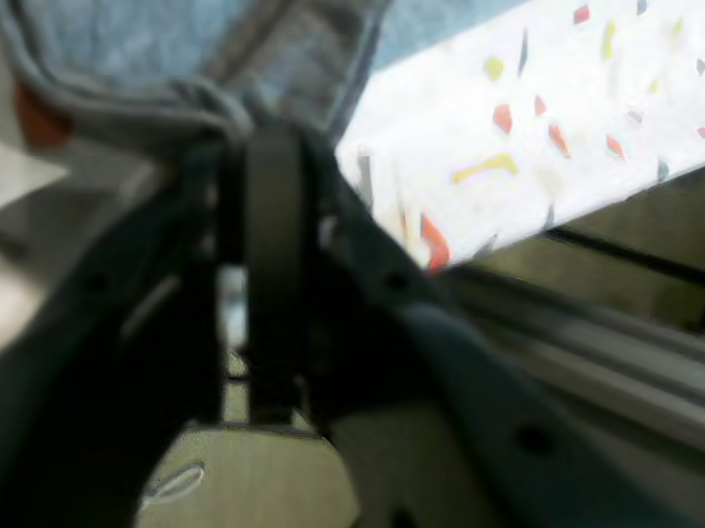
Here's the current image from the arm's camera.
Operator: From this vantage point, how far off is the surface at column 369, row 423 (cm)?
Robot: 9.0 centimeters
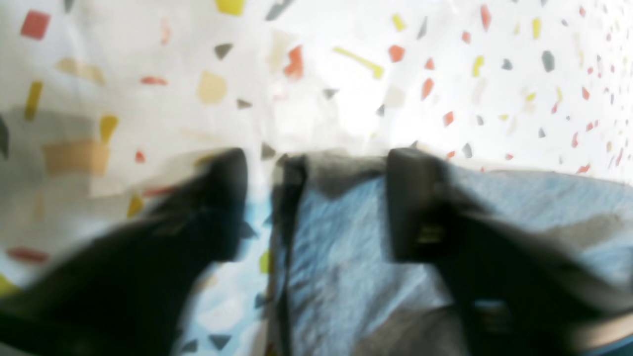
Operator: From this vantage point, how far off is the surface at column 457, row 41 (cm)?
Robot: 14.2 centimeters
